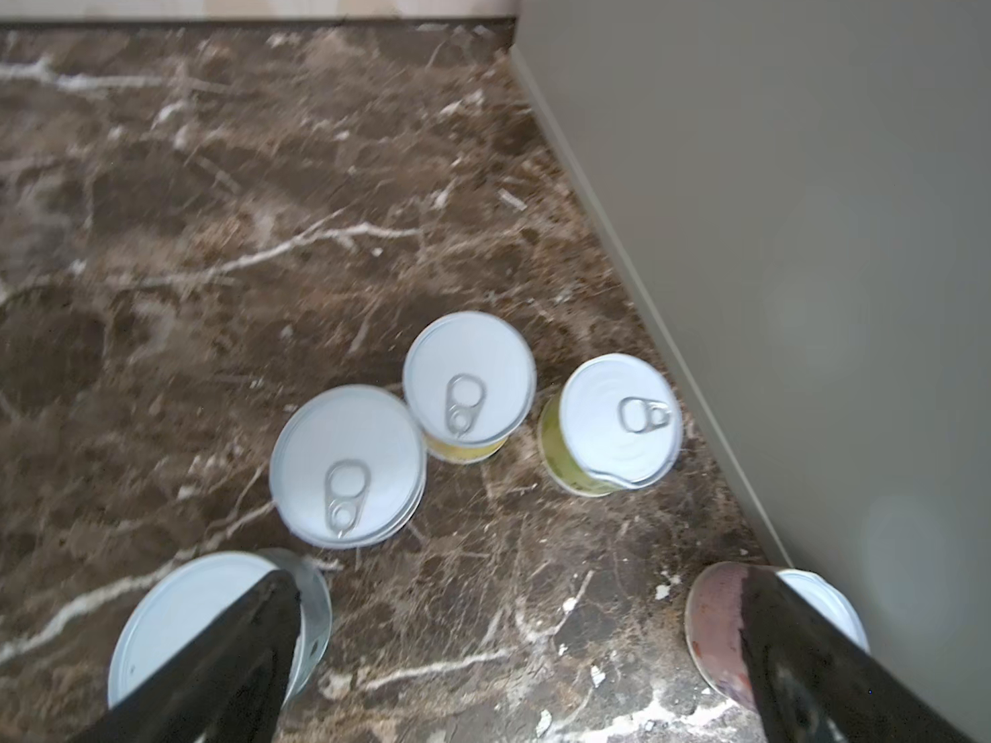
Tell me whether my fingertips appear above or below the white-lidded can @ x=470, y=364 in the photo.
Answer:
Below.
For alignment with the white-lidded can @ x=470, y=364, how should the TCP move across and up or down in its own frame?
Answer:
Left: 2.6 cm; down: 4.2 cm.
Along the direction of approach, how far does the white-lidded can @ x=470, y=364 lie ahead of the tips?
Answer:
16.8 cm.
